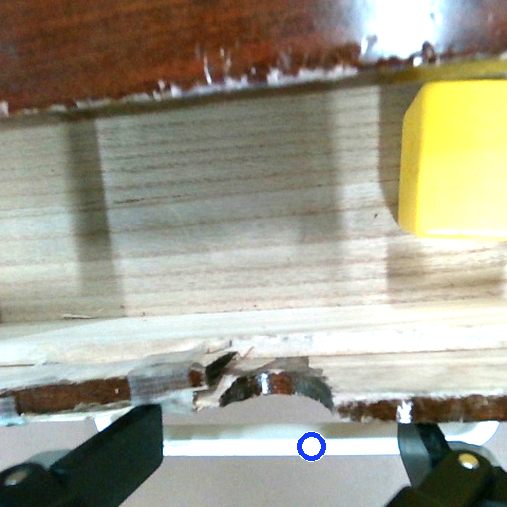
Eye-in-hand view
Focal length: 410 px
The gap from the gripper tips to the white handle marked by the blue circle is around 1.3 inches.
